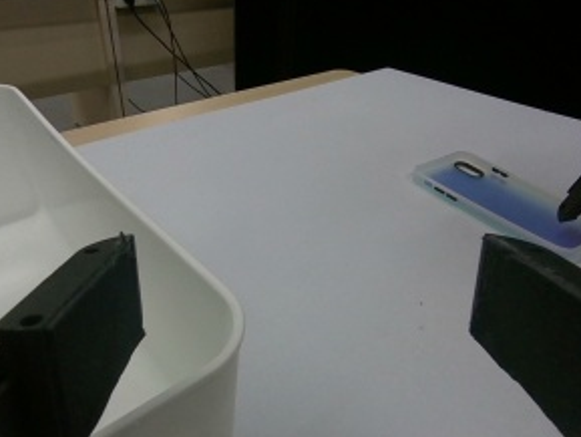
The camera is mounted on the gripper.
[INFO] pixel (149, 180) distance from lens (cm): 37.5
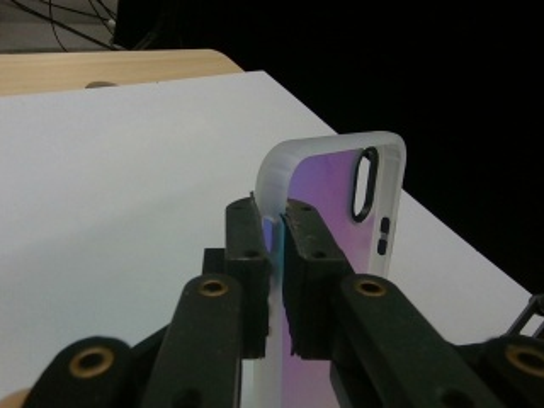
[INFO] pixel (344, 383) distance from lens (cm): 7.3
